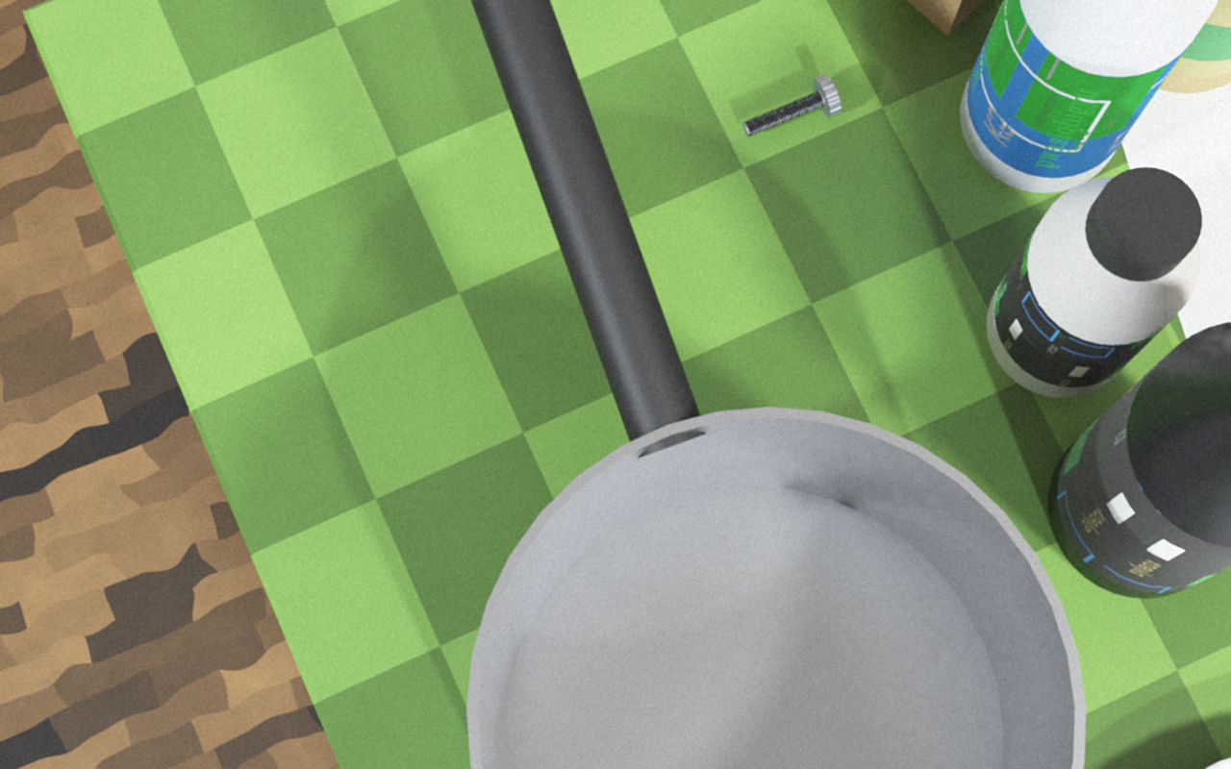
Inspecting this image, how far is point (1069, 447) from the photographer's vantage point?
655 millimetres

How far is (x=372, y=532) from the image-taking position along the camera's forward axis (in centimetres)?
65.6

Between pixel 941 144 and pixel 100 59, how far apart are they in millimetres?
293

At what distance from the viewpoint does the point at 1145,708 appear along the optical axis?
2.108 feet

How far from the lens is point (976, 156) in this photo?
68.4 cm

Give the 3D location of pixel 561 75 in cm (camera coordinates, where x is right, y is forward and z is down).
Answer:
(-1.6, 57.4, -8.9)

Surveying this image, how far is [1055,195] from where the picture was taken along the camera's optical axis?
68.4 cm

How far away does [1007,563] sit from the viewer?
57.7cm

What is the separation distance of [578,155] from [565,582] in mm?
151

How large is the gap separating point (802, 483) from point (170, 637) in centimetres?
94.1

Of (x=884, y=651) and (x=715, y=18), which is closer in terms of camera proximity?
(x=884, y=651)

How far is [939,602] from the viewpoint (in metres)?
0.65

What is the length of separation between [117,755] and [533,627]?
908 mm

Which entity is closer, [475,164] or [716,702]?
[716,702]

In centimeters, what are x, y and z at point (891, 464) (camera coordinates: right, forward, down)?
(8.1, 58.6, 2.4)

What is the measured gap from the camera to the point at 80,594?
149.3 cm
